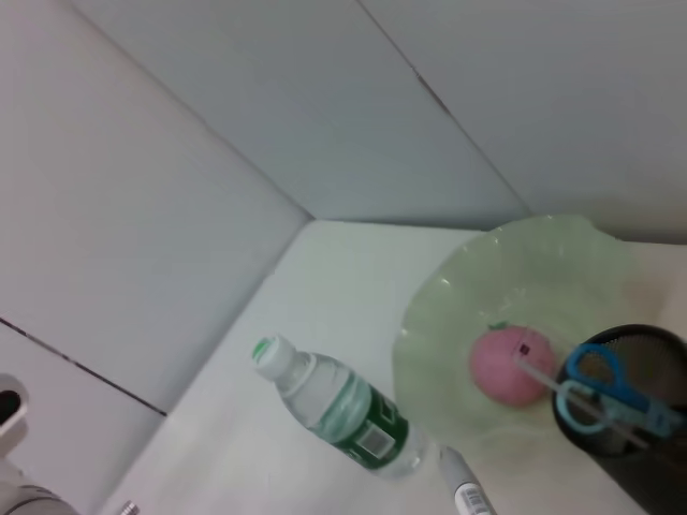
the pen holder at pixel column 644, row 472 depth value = 34.6 cm
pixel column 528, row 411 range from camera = 51.2 cm
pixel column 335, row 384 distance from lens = 50.6 cm
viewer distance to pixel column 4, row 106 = 75.0 cm
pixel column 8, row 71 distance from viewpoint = 74.6 cm
